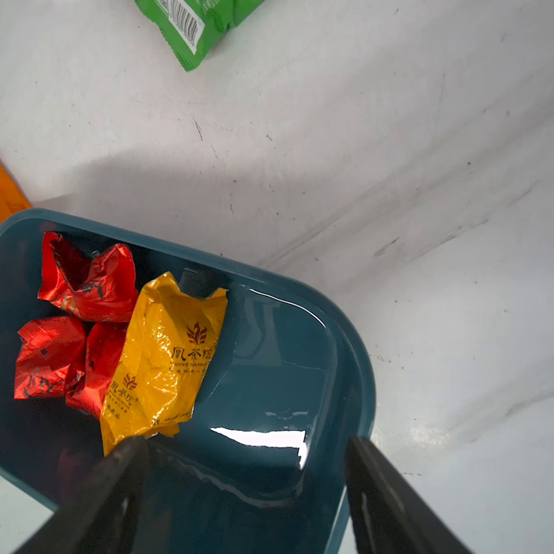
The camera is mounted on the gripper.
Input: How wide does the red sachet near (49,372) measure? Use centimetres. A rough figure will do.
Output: 5 cm, roughly.
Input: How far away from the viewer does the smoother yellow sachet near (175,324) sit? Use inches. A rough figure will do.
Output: The camera is 7 in from the smoother yellow sachet near (175,324).
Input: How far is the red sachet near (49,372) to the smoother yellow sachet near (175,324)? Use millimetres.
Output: They're about 97 mm apart.
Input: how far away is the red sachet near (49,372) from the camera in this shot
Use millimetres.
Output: Depth: 198 mm.
